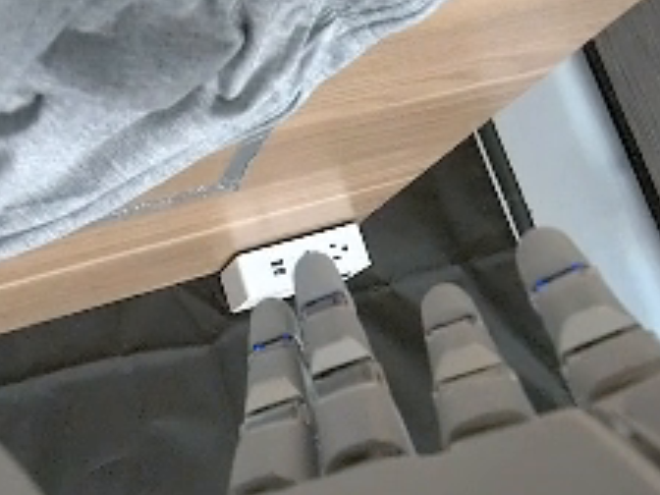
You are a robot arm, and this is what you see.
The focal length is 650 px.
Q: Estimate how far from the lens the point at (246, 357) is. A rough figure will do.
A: Around 0.71 m.
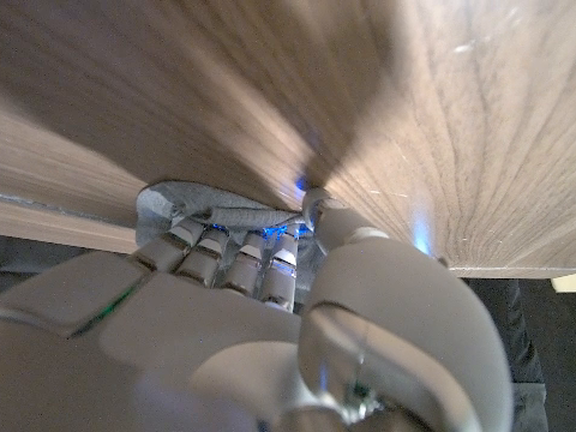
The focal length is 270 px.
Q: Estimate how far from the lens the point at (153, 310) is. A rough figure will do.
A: Around 0.06 m.
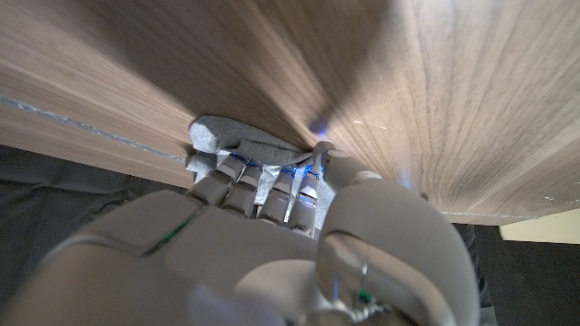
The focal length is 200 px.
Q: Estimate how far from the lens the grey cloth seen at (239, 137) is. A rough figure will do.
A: Around 0.13 m.
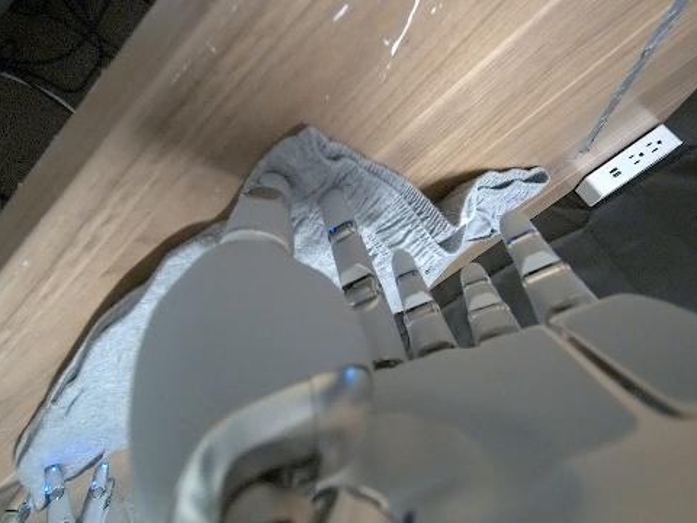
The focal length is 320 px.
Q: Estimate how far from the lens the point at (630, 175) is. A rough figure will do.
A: Around 0.61 m.
